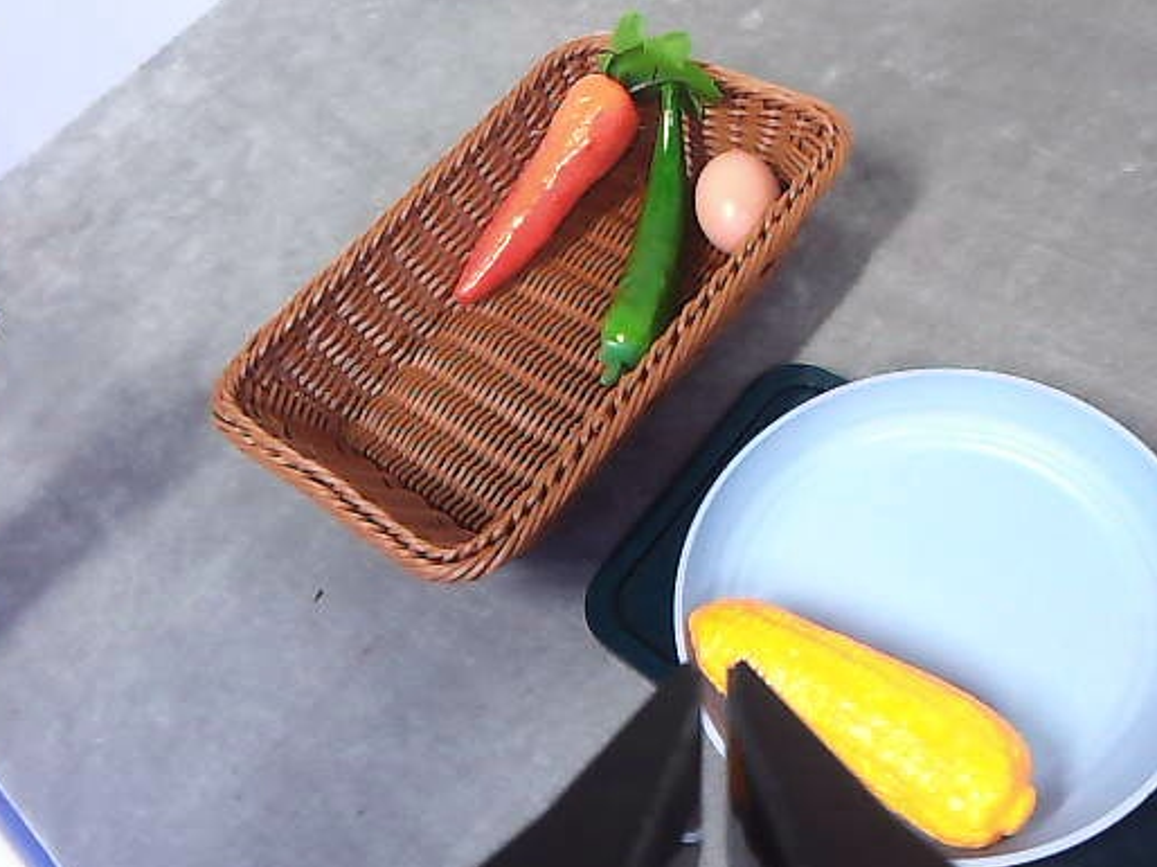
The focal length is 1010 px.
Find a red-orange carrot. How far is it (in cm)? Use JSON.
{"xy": [548, 181], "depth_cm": 52.3}
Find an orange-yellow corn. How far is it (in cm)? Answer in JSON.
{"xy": [867, 719], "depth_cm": 34.3}
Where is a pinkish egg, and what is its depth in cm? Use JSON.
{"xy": [737, 194], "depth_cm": 49.2}
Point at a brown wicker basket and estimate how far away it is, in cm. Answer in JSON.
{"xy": [399, 361], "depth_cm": 53.2}
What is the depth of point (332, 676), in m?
0.45
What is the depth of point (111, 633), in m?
0.49
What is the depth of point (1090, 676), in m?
0.38
